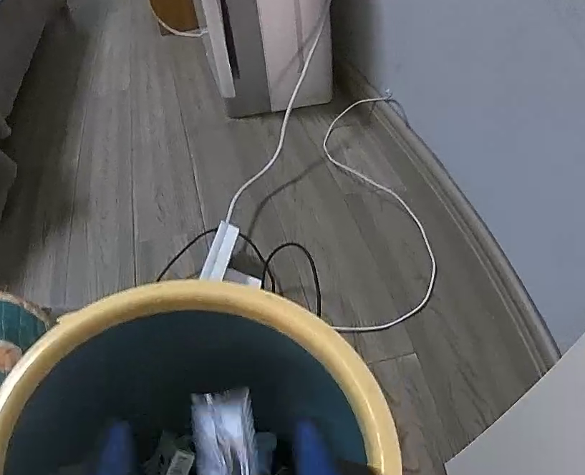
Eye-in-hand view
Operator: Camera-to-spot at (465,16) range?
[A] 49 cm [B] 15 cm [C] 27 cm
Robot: [A] 49 cm
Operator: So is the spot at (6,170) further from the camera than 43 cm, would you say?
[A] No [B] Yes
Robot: [B] Yes
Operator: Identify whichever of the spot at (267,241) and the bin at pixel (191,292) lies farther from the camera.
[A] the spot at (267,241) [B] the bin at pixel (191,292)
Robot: [A] the spot at (267,241)
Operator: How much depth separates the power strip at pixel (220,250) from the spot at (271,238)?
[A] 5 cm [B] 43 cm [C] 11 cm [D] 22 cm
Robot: [C] 11 cm
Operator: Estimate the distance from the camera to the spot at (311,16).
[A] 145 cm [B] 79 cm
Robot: [B] 79 cm
